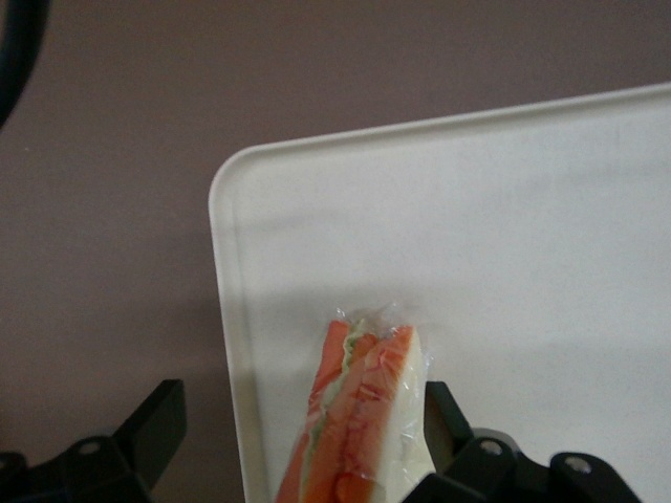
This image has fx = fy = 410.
Prompt: What's the spatial distance between the spot at column 136, row 179 and the spot at column 512, row 271?
Options: 1.357 meters | 0.428 meters | 0.762 meters | 0.241 meters
Response: 0.241 meters

Prompt: In this picture, how far from the camera is the spot at column 206, row 353?
Options: 0.264 meters | 0.138 meters
Response: 0.264 meters

Prompt: Of the spot at column 512, row 271 and the spot at column 317, row 406, which lies nearer to the camera?
Options: the spot at column 512, row 271 | the spot at column 317, row 406
Response: the spot at column 317, row 406

Prompt: What is the true 3D distance from the spot at column 646, row 379 to the spot at column 446, row 198?
Options: 0.149 meters | 0.223 meters | 0.099 meters | 0.335 meters
Response: 0.149 meters

Prompt: What distance separates the spot at column 556, row 111 from the camera?
Options: 0.484 meters | 1.048 meters | 0.223 meters | 2.272 meters
Response: 0.223 meters

Prompt: Less than 0.4 meters from the camera: is that where the spot at column 646, row 379 is?
Options: Yes | No
Response: Yes

Prompt: depth from camera for the spot at column 446, row 198
Options: 0.234 meters | 0.022 meters | 0.049 meters | 0.107 meters
Response: 0.234 meters

Prompt: The spot at column 136, row 179 is how far from the camera?
Options: 0.131 meters | 0.265 meters | 0.538 meters
Response: 0.265 meters

